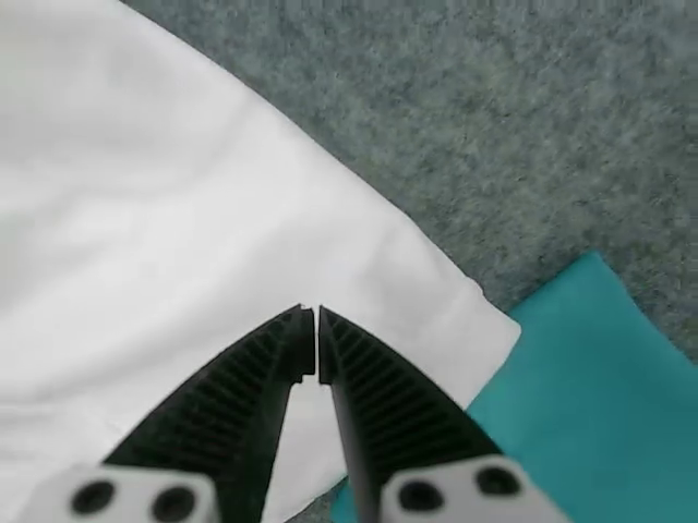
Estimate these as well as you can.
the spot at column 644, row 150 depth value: 17.1 cm
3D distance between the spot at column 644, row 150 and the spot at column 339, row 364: 13.5 cm
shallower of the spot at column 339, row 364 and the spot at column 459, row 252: The spot at column 339, row 364
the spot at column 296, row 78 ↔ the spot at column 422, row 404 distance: 10.7 cm
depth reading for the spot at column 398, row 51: 15.5 cm
